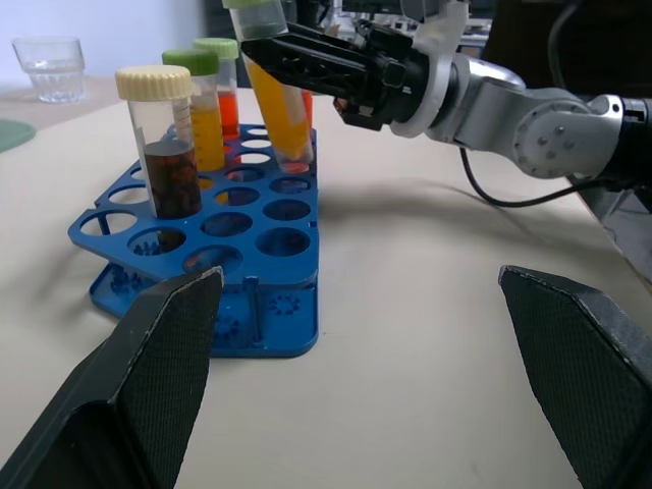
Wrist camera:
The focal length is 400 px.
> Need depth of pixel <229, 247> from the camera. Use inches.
7.9 inches
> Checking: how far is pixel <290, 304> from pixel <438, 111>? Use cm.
17.0 centimetres
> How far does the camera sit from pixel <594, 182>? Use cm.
30.3 centimetres
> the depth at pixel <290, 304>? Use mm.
225 millimetres
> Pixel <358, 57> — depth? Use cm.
24.7 centimetres
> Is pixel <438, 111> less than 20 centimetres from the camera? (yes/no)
no
